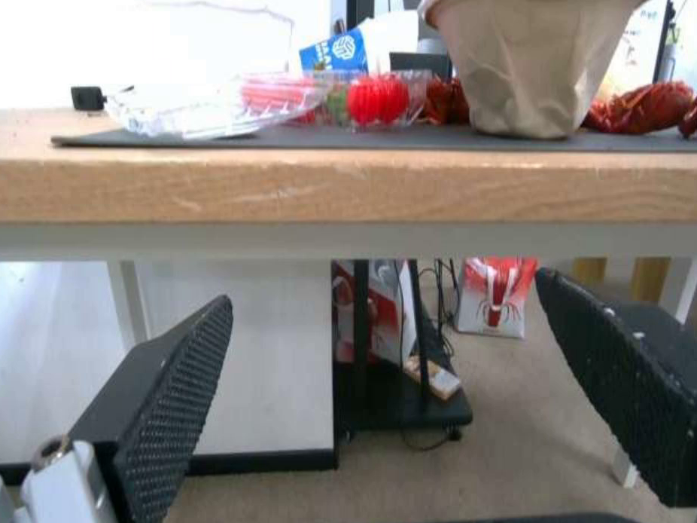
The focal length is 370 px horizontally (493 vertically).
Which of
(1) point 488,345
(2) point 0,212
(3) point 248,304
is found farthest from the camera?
(1) point 488,345

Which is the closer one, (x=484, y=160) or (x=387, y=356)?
(x=484, y=160)

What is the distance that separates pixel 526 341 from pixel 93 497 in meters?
1.68

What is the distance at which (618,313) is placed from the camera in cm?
8.6

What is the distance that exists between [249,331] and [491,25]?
0.79 metres

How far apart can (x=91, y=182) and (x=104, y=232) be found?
2.1 cm

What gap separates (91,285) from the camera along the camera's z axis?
829 millimetres

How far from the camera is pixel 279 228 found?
0.17 meters

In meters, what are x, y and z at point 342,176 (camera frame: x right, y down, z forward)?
(-0.002, -0.027, 0.159)

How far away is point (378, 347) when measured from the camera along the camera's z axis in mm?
1191

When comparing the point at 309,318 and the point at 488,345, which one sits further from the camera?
the point at 488,345

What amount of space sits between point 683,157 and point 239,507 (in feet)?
3.18

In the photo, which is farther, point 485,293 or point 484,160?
point 485,293

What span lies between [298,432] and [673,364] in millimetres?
971

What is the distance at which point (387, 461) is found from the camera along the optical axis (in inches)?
40.10

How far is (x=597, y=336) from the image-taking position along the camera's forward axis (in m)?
0.09

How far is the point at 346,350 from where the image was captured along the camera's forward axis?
3.967 ft

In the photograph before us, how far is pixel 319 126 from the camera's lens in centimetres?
25.1

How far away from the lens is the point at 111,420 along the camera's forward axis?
7.1 centimetres

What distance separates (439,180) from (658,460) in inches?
4.23

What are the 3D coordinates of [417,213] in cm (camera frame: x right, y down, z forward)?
(3.1, -1.6, 16.4)

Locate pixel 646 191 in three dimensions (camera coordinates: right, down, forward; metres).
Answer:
(0.135, -0.024, 0.164)

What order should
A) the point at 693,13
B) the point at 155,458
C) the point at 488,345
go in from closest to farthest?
the point at 155,458, the point at 488,345, the point at 693,13
